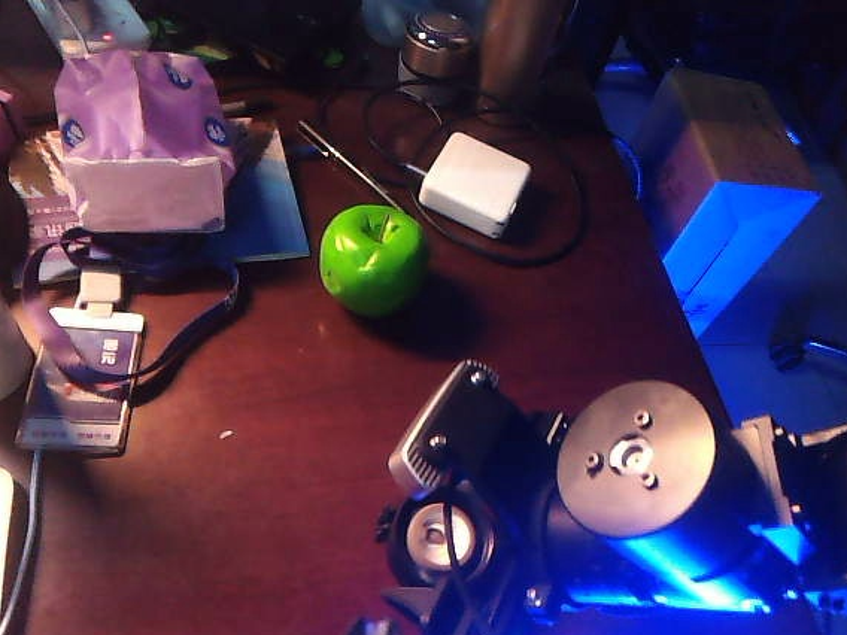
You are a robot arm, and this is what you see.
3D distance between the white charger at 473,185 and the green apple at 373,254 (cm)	15.4
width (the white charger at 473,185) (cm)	7.9
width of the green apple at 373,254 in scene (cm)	7.6
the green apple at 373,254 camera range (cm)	46.5
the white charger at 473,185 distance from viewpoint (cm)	57.6
